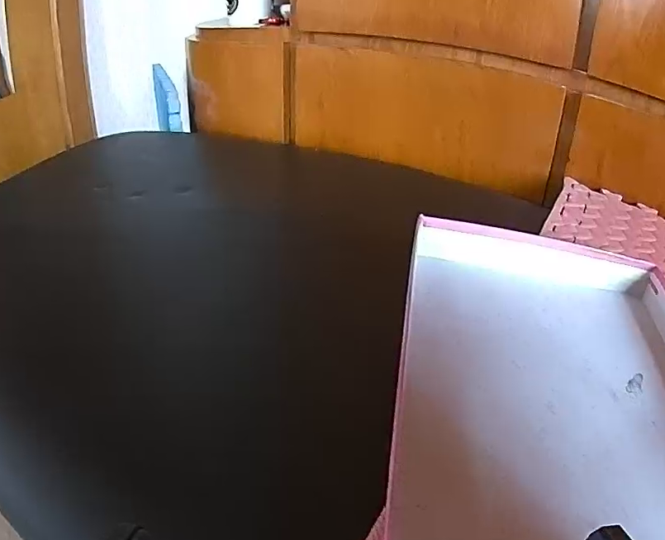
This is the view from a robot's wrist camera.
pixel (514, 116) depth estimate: 561 mm
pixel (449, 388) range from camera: 249 mm
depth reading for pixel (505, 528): 180 mm
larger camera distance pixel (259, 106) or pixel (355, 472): pixel (259, 106)
